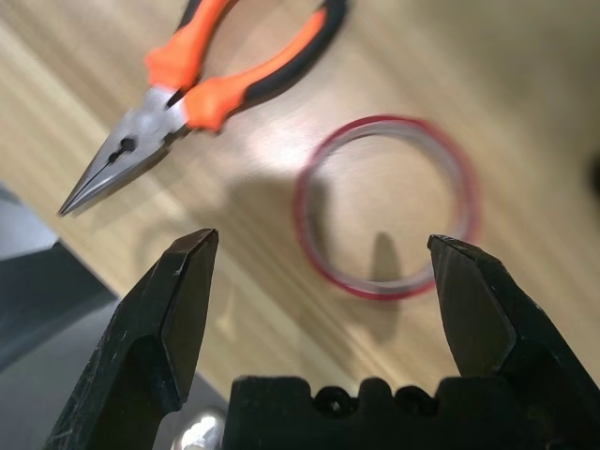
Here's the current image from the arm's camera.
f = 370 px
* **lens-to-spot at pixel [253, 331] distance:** 19cm
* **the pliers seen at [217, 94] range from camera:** 17cm
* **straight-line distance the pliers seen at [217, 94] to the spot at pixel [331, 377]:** 15cm
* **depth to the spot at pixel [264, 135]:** 18cm
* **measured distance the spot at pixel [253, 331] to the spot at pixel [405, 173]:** 11cm
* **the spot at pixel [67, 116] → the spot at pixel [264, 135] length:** 9cm
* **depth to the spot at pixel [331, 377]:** 19cm
